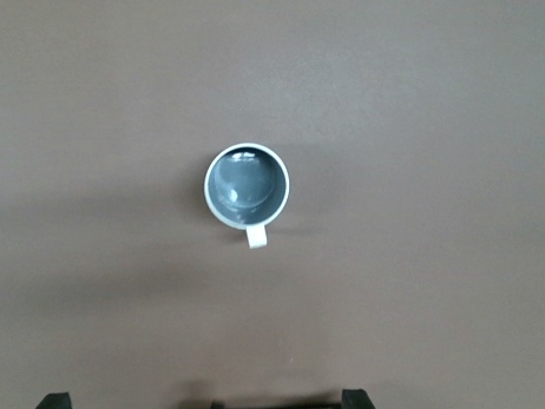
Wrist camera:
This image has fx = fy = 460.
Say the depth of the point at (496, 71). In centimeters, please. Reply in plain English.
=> It's roughly 54.5 centimetres from the lens.
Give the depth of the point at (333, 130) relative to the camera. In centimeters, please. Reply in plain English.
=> 54.1 centimetres, roughly.
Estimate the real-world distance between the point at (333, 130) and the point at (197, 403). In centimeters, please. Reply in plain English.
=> My estimate is 38.7 centimetres.
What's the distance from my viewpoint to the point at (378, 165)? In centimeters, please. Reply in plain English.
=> The camera is 55.0 centimetres from the point at (378, 165).
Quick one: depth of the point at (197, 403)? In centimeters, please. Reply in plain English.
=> Somewhere near 57.7 centimetres.
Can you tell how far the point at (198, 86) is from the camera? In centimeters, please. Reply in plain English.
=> The point at (198, 86) sits about 52.3 centimetres away.
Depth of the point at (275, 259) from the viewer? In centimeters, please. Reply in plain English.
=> That's 55.7 centimetres.
